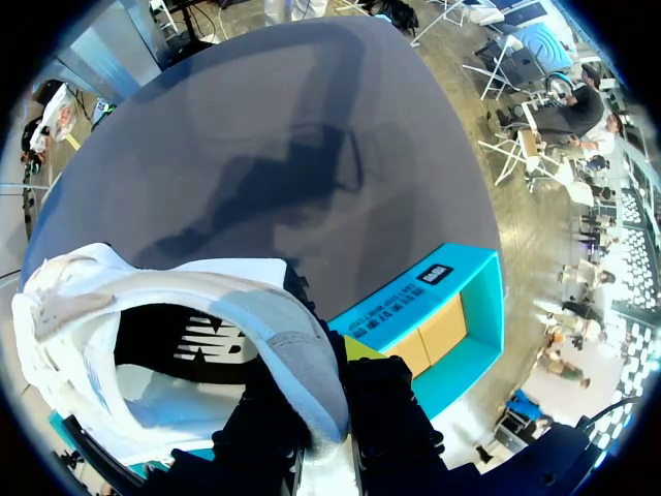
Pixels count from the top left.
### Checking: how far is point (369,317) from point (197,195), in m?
About 0.350 metres apart.

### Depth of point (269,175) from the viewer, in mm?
Its depth is about 335 millimetres.

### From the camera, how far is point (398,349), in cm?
Point (398,349) sits about 43.9 centimetres away.

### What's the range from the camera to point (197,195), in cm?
30.8 centimetres, roughly.

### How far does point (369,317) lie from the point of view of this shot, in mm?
344 millimetres from the camera.

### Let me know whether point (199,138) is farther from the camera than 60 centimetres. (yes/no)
No

